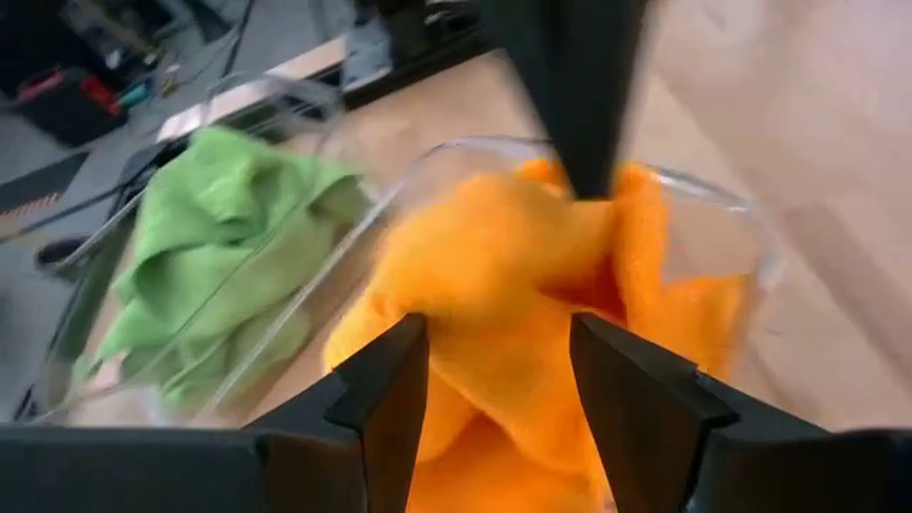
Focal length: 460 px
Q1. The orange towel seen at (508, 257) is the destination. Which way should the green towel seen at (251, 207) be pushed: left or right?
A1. Right

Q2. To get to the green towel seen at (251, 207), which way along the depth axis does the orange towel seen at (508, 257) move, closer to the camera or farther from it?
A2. Farther

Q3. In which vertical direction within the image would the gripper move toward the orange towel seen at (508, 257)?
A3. Up

